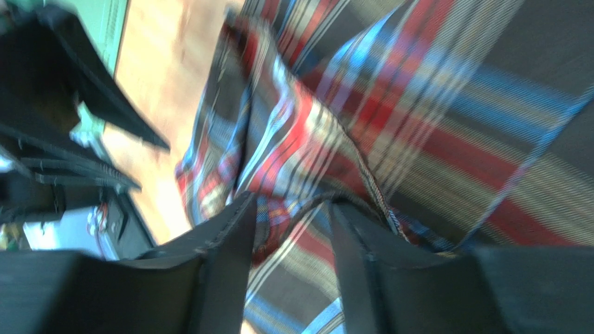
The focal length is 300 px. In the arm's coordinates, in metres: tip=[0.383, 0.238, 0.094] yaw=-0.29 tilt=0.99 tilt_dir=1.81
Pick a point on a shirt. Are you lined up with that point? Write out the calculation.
Shirt: pixel (453, 104)
Going straight down, the gripper lands at: (345, 187)
Error right in the picture ≈ 0.061 m
Error up in the picture ≈ 0.048 m
Picture right, in the arm's axes = (cos(yaw), sin(yaw)) = (cos(-0.29), sin(-0.29)) = (0.958, -0.286)
Picture up, in the arm's axes = (-sin(yaw), cos(yaw)) = (0.286, 0.958)
Move = error right × picture right + error up × picture up = 0.061 × (0.958, -0.286) + 0.048 × (0.286, 0.958) = (0.072, 0.029) m
Target = tip + move = (0.383, 0.238) + (0.072, 0.029) = (0.455, 0.267) m
Distance to move = √(0.072² + 0.029²) = 0.078 m
Lined up (within 0.02 m)? 0.078 ≥ 0.02, so no
